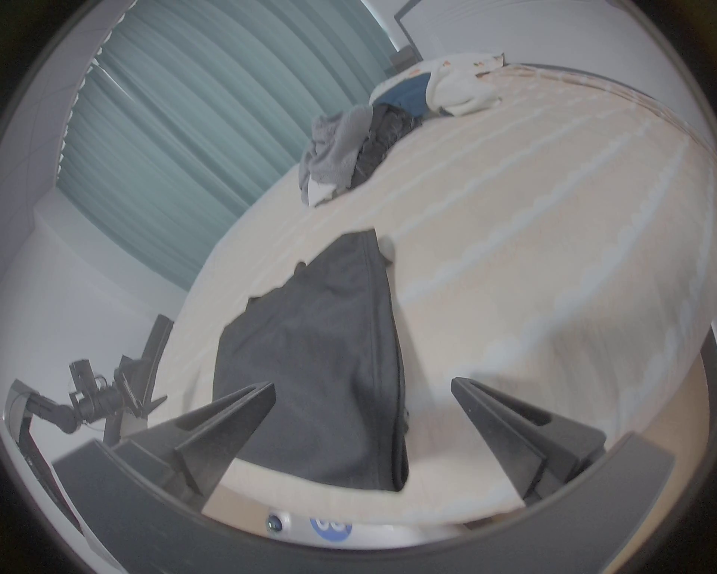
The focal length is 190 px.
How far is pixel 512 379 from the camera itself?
0.088 metres

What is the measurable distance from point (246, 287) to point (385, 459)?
1.349 ft

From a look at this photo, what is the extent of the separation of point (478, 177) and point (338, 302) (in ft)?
0.688

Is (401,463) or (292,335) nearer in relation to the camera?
(401,463)

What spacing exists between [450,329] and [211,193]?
1.993 metres

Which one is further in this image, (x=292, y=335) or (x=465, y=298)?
(x=292, y=335)

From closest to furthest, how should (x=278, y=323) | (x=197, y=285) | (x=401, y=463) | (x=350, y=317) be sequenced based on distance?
(x=401, y=463) → (x=350, y=317) → (x=278, y=323) → (x=197, y=285)

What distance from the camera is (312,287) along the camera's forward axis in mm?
212

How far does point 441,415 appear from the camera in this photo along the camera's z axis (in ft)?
0.332

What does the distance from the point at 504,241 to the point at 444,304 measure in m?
0.073

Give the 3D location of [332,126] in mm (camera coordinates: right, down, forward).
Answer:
(-49, -311, 305)

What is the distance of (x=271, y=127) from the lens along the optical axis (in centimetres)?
108.9

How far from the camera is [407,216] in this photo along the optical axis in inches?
8.46

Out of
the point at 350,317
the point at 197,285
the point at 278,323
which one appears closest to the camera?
the point at 350,317

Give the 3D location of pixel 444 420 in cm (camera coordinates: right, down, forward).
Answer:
(5.3, 8.1, 9.8)

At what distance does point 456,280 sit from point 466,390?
0.294ft

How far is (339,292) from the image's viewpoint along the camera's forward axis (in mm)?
186

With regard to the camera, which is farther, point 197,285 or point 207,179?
point 207,179

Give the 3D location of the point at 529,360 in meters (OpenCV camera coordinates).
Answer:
(0.102, 0.043, 0.087)

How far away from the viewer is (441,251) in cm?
16.4

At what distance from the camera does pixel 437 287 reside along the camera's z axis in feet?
0.490

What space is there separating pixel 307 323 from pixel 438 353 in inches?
4.84

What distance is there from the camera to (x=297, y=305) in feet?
0.686
